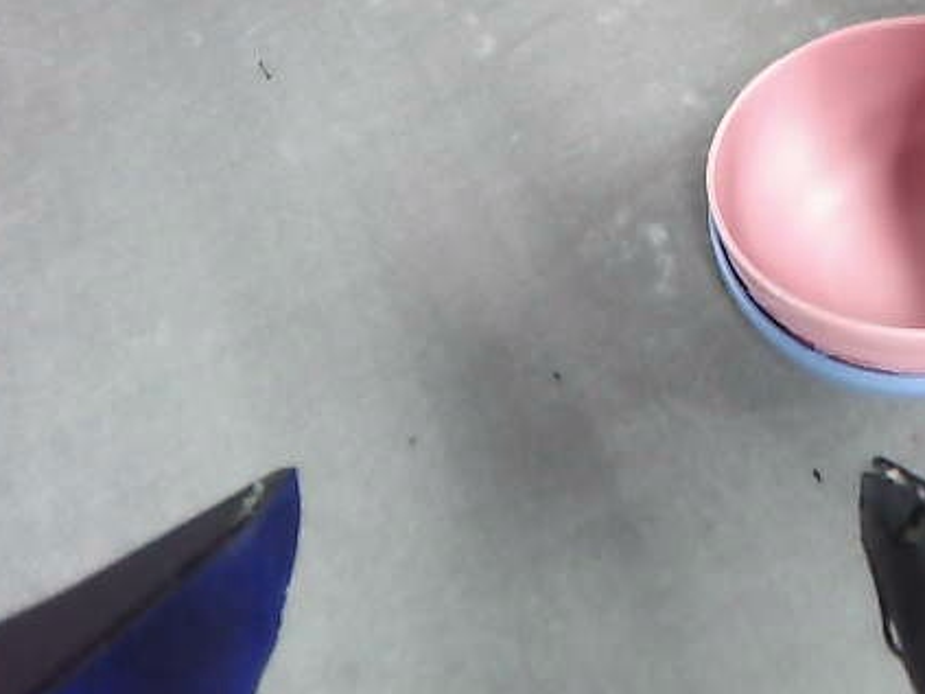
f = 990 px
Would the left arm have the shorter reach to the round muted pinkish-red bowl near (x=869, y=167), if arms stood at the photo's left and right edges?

no

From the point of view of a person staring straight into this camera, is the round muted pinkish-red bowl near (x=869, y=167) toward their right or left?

left

